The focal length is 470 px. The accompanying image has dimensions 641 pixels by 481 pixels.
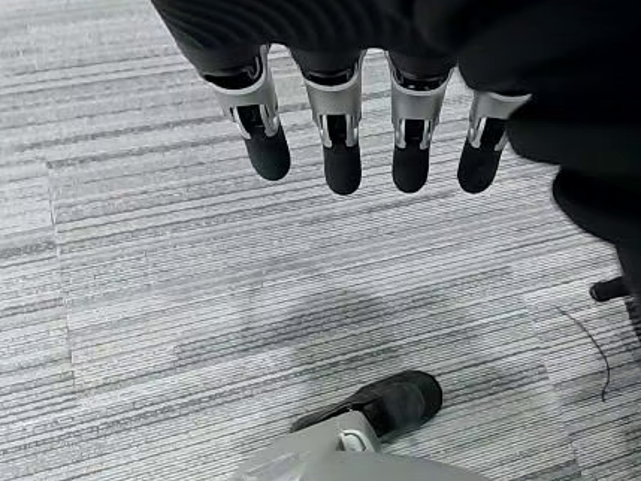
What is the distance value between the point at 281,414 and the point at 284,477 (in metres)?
0.281

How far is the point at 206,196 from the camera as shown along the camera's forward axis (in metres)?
0.603

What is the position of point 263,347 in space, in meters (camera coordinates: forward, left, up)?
(0.554, 0.066, -0.127)

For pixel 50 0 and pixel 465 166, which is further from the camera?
pixel 50 0

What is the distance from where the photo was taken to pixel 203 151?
0.619m

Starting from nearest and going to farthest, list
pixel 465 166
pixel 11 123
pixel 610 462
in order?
pixel 465 166, pixel 610 462, pixel 11 123

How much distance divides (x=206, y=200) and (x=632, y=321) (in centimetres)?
56.3

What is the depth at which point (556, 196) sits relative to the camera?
7.3 cm

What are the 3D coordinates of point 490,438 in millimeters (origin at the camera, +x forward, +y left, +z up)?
(522, -202, -235)

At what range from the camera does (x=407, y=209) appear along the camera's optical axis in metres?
0.601

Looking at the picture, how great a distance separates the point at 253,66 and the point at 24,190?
0.590 meters

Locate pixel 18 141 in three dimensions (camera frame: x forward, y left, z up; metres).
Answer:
(0.620, 0.362, 0.118)

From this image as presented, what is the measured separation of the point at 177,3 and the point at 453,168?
1.869 feet

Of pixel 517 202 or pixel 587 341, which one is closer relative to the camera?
pixel 587 341

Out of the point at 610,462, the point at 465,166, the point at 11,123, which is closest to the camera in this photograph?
the point at 465,166

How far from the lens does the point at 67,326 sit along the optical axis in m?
0.559

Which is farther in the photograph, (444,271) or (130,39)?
(130,39)

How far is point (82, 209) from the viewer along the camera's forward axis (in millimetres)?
598

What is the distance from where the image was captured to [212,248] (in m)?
0.585

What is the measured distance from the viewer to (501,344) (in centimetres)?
55.5

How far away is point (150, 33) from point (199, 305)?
1.207ft

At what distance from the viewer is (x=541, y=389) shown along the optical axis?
53.8 cm

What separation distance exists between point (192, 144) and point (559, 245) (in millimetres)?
493
